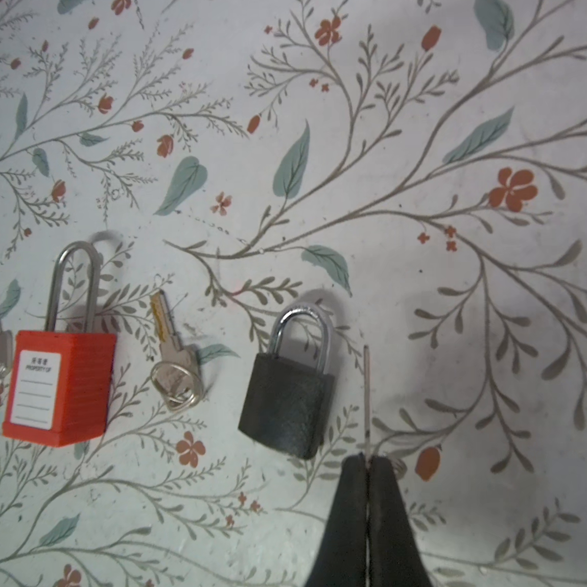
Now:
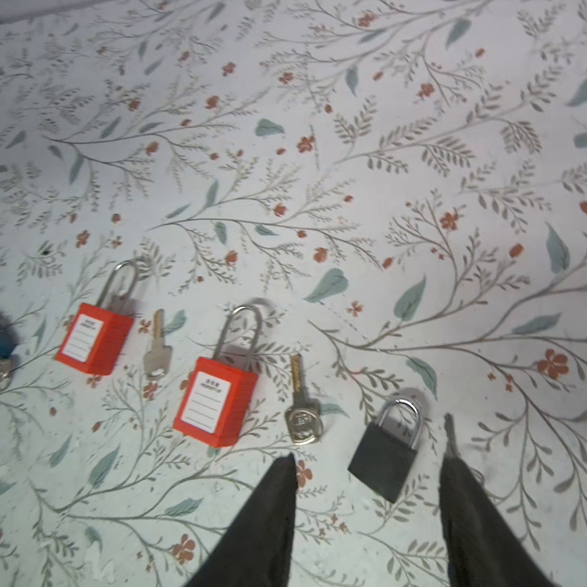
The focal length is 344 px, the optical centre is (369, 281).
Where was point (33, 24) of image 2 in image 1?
out of view
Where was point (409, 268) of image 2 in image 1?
[284, 121]
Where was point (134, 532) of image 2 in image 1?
[9, 576]
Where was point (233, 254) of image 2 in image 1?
[60, 185]
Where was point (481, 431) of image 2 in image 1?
[421, 322]
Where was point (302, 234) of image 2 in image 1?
[138, 126]
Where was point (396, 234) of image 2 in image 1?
[258, 78]
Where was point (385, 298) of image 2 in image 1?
[259, 175]
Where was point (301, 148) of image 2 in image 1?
[117, 9]
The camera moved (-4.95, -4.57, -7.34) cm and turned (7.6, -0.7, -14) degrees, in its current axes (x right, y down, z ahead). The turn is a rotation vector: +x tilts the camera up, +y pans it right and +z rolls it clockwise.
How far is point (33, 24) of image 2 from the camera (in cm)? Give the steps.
In image 1: out of view, so can't triangulate
Depth ≈ 49.7 cm
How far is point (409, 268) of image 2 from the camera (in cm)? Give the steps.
In image 1: (284, 121)
Lens distortion: small, but non-square pixels can throw off triangulation
Depth ≈ 23.7 cm
